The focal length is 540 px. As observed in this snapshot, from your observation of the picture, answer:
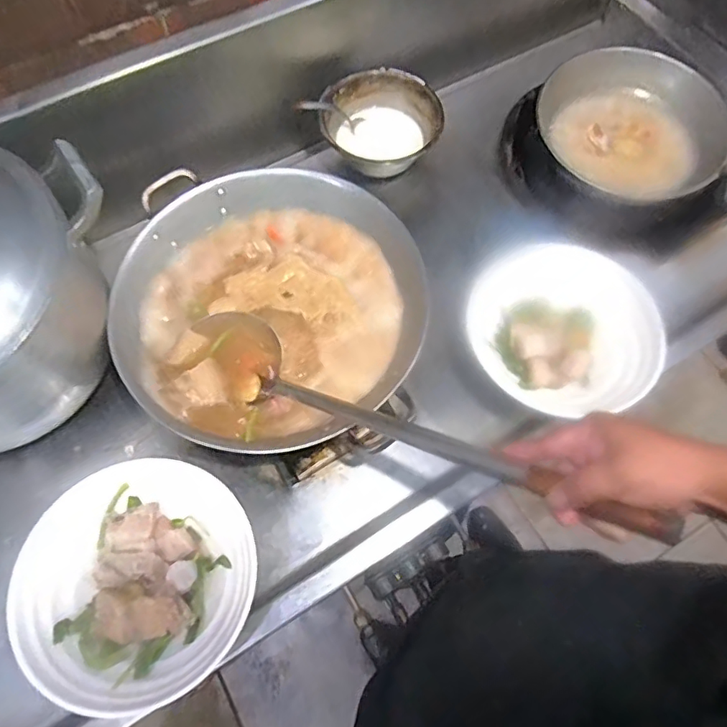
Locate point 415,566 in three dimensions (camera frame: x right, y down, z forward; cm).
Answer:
(6.2, 24.1, 64.4)

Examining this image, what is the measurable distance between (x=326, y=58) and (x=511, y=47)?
1.411 feet

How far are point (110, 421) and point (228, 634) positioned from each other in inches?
12.44

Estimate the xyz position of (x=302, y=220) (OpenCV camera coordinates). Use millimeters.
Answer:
(-80, -187, 711)

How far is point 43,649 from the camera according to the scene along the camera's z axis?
501mm

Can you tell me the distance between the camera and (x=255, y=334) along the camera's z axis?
626 mm

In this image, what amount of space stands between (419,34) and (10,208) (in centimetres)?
72.7

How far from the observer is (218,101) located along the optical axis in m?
0.790

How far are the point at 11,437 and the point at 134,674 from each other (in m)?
0.285

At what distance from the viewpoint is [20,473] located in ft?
2.096

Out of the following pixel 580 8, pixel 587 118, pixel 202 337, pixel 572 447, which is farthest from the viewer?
pixel 580 8

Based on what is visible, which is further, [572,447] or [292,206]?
[292,206]

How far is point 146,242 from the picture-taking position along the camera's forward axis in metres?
0.663

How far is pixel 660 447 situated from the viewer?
387 mm

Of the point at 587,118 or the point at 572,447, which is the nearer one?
the point at 572,447

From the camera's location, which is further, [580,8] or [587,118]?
[580,8]

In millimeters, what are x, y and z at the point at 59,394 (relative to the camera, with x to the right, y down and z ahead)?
(-341, 34, 607)

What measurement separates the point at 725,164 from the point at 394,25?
1.778 ft

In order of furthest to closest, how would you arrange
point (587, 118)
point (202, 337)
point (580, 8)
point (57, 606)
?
1. point (580, 8)
2. point (587, 118)
3. point (202, 337)
4. point (57, 606)

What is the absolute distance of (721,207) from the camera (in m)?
0.797

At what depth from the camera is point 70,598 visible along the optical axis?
0.541m

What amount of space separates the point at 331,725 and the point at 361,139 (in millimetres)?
1223

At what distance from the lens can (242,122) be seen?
2.705ft
